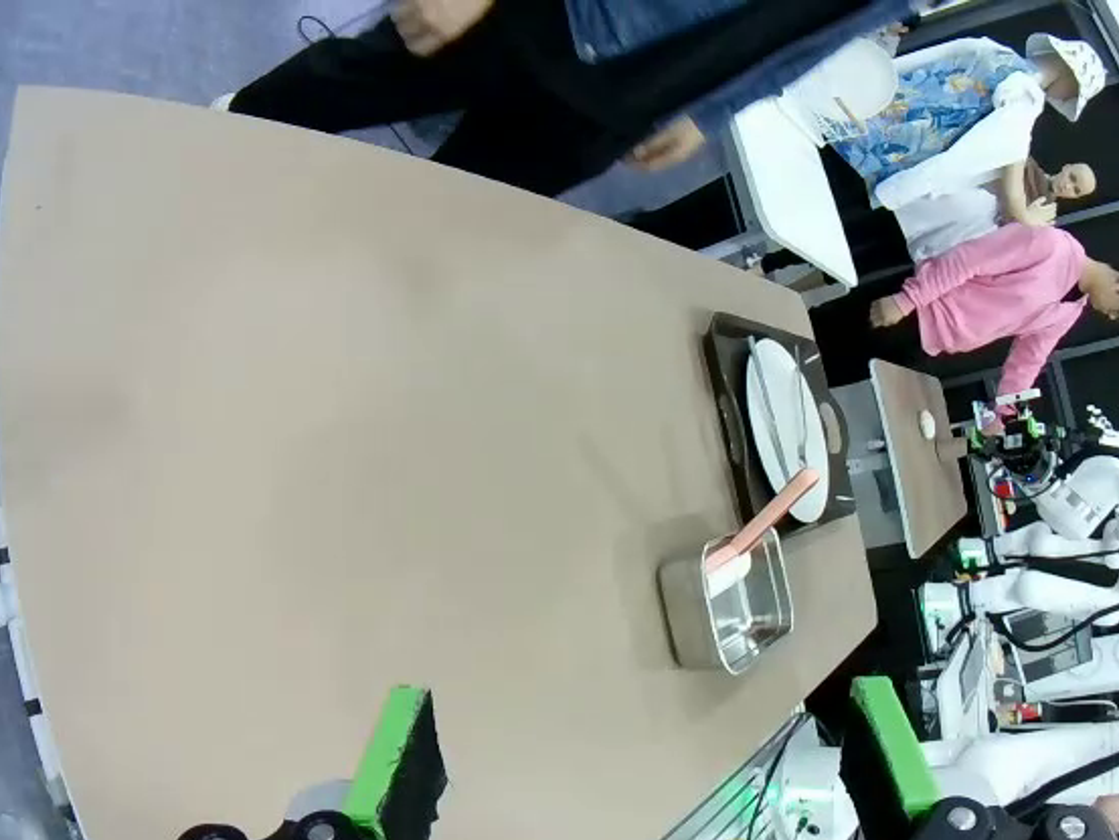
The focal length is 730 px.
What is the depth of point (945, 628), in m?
2.110
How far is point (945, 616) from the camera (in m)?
2.104
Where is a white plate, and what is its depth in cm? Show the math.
Pixel: (769, 359)
Opposite edges: (760, 340), (814, 518)
Size in the image = √((814 - 760)² + (518 - 340)²) = 186 px
Physical size ≈ 25.3 cm
Depth = focal length × physical size / size in the image = 730 × 25.3 / 186 = 99.3 cm
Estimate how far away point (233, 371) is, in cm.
37.3
